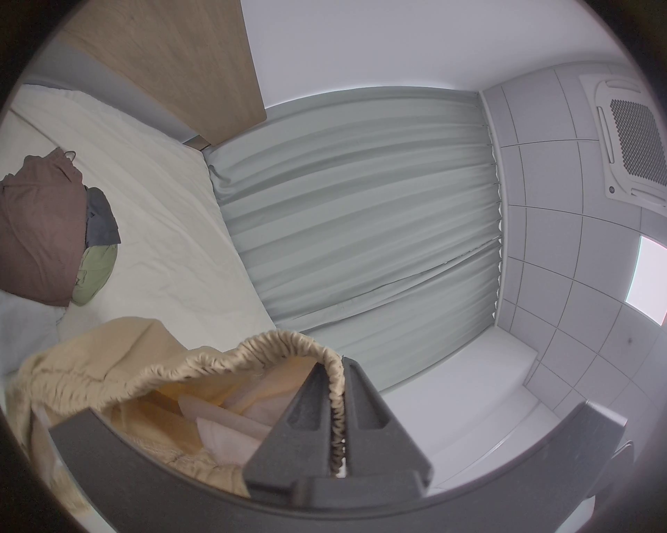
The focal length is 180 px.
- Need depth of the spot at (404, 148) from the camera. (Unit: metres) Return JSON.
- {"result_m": 1.124}
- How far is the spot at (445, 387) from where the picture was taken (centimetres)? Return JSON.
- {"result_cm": 158.1}
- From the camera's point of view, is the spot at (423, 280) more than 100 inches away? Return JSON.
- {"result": false}
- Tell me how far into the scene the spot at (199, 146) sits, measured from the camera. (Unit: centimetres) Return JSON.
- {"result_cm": 82.5}
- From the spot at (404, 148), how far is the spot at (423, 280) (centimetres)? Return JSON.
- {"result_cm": 107.1}
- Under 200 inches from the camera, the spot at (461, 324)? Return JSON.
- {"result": true}
